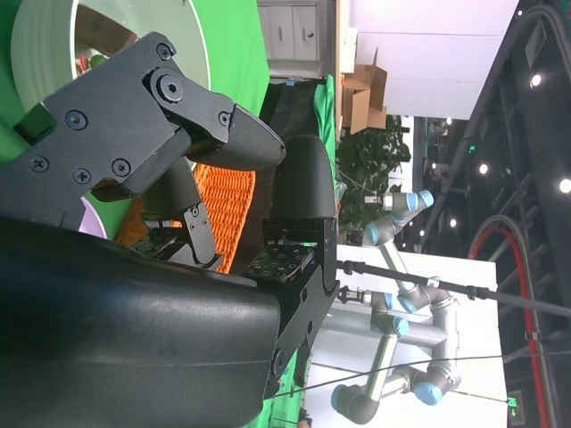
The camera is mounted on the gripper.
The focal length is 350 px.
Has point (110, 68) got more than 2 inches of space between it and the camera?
Yes.
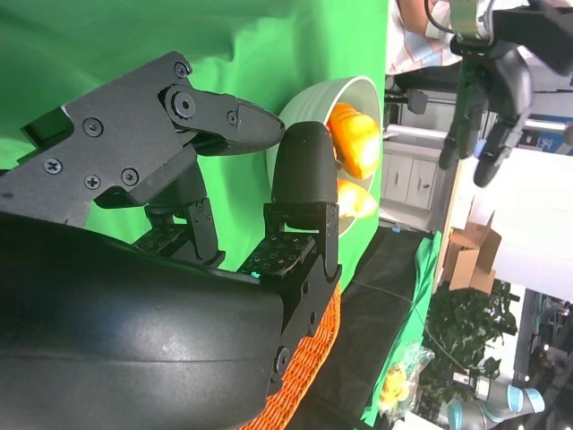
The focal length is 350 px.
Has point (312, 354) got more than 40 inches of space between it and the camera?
No.
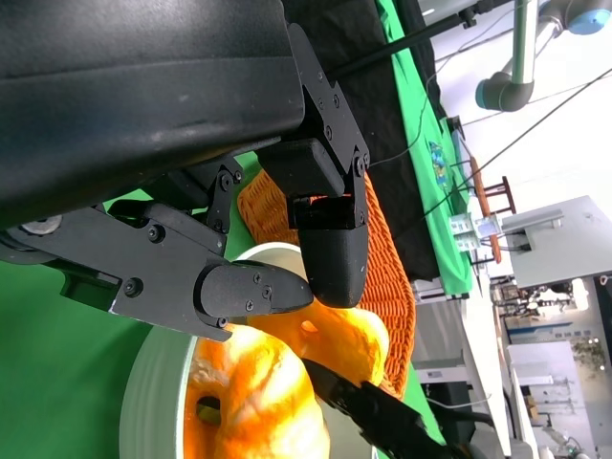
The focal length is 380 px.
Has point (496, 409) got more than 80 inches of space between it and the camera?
No.
